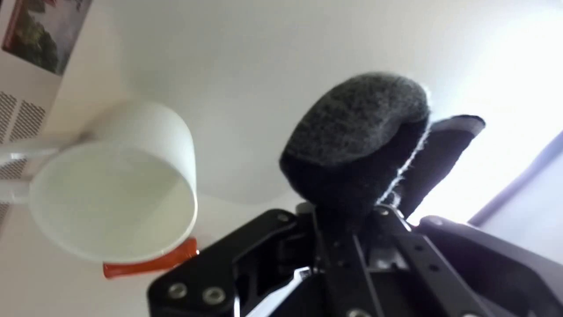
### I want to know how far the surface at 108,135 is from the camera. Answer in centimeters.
17.2 centimeters or so.

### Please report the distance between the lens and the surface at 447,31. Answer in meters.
Around 0.270 meters.

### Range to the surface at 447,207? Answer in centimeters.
About 37.0 centimeters from the camera.

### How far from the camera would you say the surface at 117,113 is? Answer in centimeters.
Its depth is about 22.1 centimeters.

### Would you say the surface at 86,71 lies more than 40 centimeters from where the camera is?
No.

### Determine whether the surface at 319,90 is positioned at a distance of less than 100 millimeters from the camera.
No.

